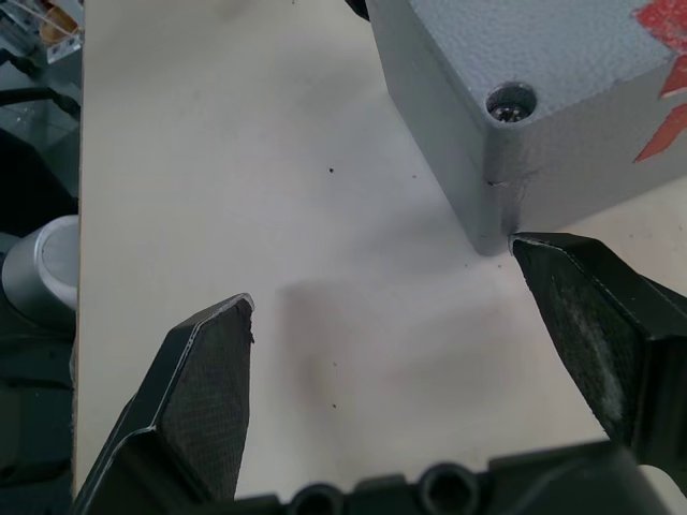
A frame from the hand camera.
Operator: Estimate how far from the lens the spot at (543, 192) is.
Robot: The spot at (543, 192) is at a depth of 3.3 inches.
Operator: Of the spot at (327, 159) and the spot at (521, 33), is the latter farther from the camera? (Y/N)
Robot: N
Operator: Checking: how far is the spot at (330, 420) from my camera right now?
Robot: By my estimate, the spot at (330, 420) is 3.9 inches from the camera.
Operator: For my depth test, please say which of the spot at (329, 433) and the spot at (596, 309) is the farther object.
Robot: Looking at the spot at (329, 433) and the spot at (596, 309), the one further back is the spot at (329, 433).
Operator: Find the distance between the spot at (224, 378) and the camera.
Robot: From the lens, the spot at (224, 378) is about 3.2 inches away.
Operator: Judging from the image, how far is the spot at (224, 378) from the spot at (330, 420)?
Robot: The Euclidean distance from the spot at (224, 378) to the spot at (330, 420) measures 1.2 inches.
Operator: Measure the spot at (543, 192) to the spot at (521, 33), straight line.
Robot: Between the spot at (543, 192) and the spot at (521, 33), the distance is 1.2 inches.
